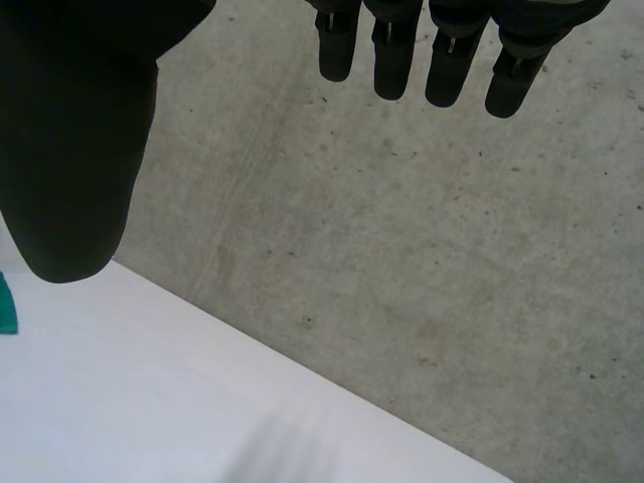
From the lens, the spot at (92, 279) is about 64.2 centimeters away.
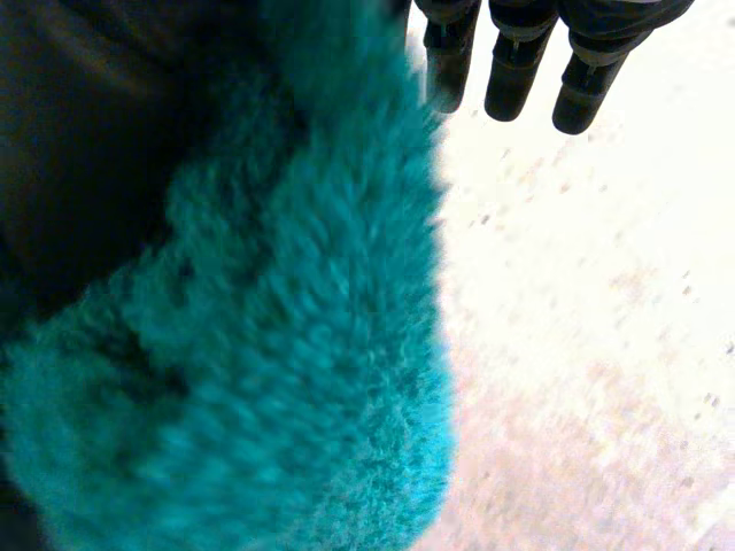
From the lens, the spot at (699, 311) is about 58.7 centimeters away.
